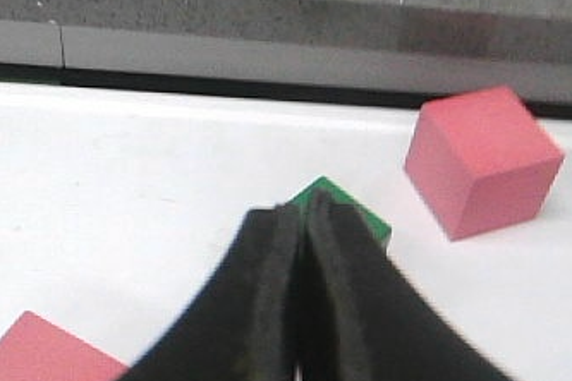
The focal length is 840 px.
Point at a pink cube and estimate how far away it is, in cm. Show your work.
Pixel: (483, 163)
Opposite edges: (412, 179), (552, 140)
Size in pixels = √((552 − 412)² + (179 − 140)²) = 145 px
Physical size ≈ 8.7 cm
Depth = focal length × physical size / size in pixels = 840 × 8.7 / 145 = 50.4 cm
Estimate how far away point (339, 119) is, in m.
0.559
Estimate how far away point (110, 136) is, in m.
0.526
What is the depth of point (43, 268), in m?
0.452
